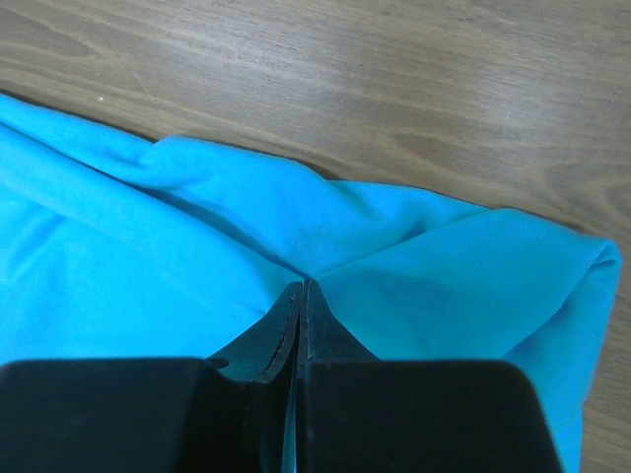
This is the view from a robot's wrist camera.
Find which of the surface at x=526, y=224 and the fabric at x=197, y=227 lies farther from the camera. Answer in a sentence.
In terms of distance to the camera, between the surface at x=526, y=224 and the fabric at x=197, y=227 the larger belongs to the fabric at x=197, y=227.

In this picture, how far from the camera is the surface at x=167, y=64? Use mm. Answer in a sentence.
The range from the camera to the surface at x=167, y=64 is 171 millimeters.

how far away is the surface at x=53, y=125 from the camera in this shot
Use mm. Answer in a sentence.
The image puts the surface at x=53, y=125 at a depth of 187 millimeters.

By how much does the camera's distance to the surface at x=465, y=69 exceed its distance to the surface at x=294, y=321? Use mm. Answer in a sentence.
The surface at x=465, y=69 is more remote from the camera than the surface at x=294, y=321 by 39 millimeters.

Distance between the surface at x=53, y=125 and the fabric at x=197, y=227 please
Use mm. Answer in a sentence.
The 3D distance between the surface at x=53, y=125 and the fabric at x=197, y=227 comes to 87 millimeters.

